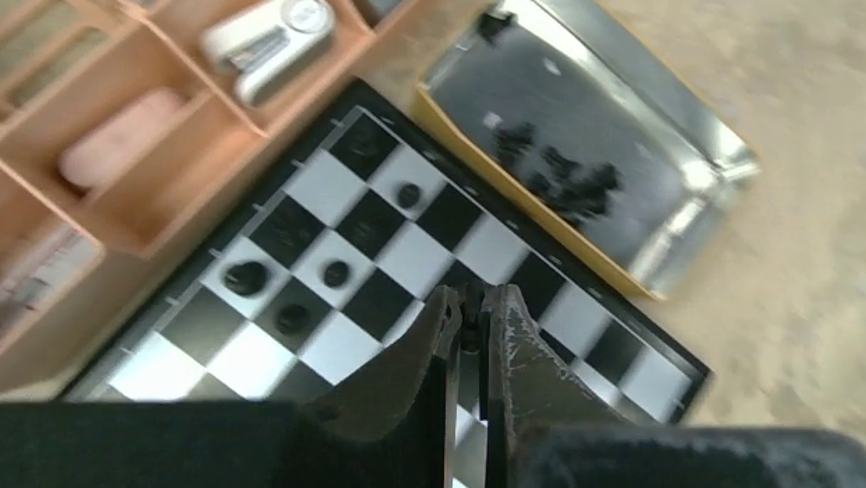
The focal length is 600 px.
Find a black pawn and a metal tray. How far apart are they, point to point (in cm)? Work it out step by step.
Black pawn: at (245, 280), depth ≈ 31.2 cm
Metal tray: at (548, 67), depth ≈ 39.1 cm
Offset across the image ≈ 20.7 cm
Depth offset = 39.1 − 31.2 = 7.9 cm
Total distance = √(offset across the image² + depth offset²) = √(20.7² + 7.9²) = 22.2 cm
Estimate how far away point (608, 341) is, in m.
0.36
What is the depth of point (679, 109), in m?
0.38
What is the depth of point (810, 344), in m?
0.41
